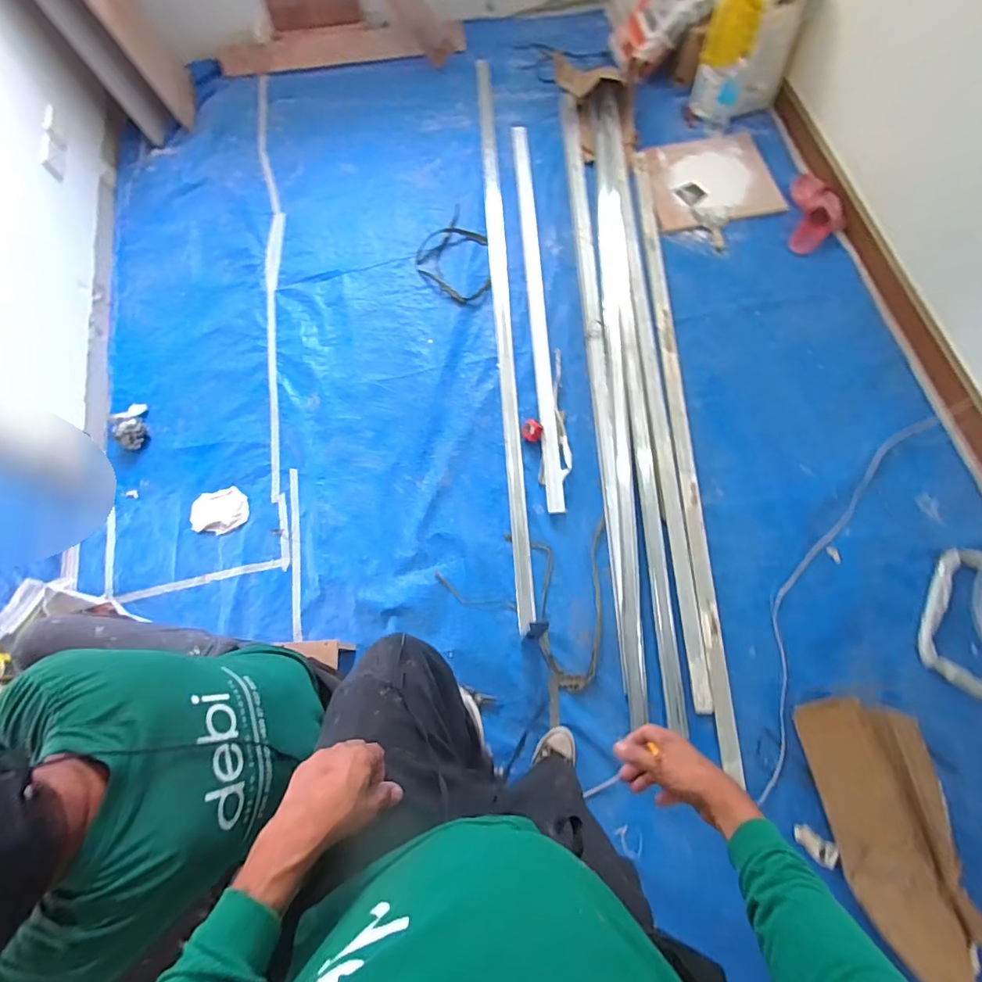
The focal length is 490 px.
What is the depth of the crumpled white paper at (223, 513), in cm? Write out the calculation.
Edge pixels: (190, 511), (249, 511)
True size ≈ 18.7 cm
Size in pixels = 249 − 190 = 59 px
Depth = focal length × true size ÷ size in pixels = 490 × 18.7 ÷ 59 = 155.3 cm
